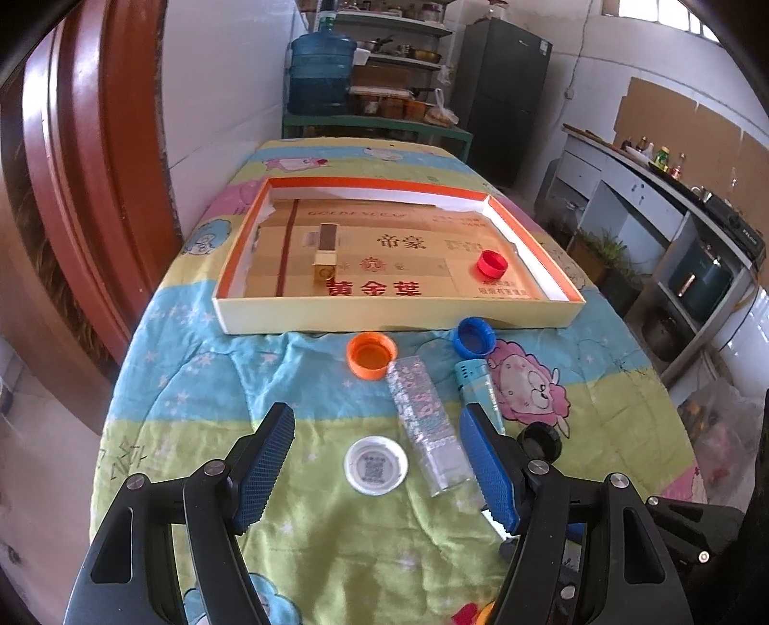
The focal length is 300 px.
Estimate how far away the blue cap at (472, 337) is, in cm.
21.6
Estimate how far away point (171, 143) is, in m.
0.218
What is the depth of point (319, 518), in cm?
12.2
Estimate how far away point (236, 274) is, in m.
0.207
